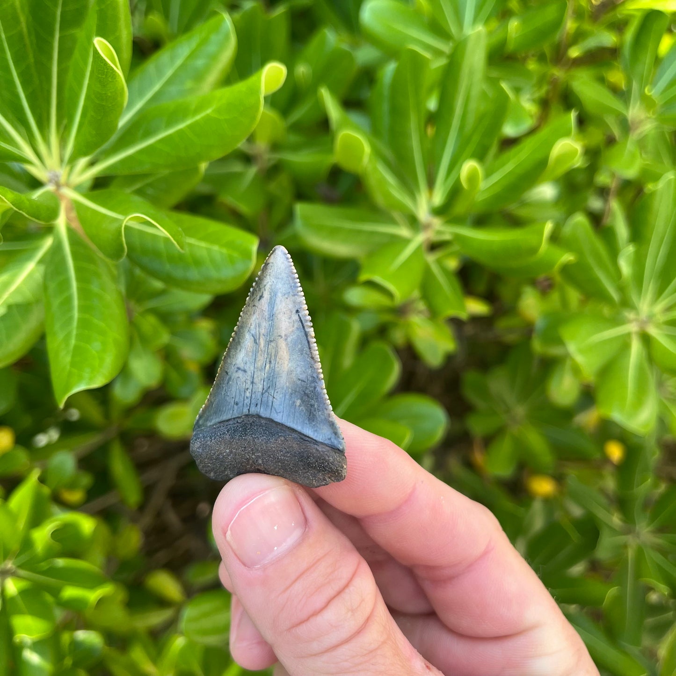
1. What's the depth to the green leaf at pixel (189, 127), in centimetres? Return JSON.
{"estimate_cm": 21.0}
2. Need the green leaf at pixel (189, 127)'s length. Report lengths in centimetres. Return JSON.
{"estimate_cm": 6.3}
